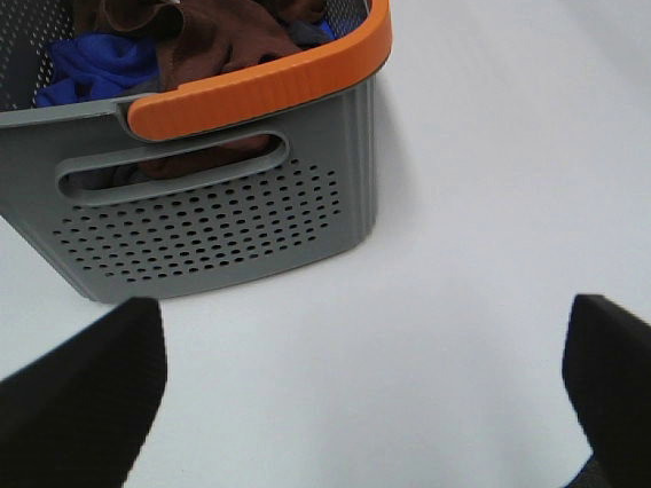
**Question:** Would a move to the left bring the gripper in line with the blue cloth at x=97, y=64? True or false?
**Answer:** True

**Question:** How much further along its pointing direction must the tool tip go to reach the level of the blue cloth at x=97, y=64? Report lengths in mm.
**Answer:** About 362 millimeters

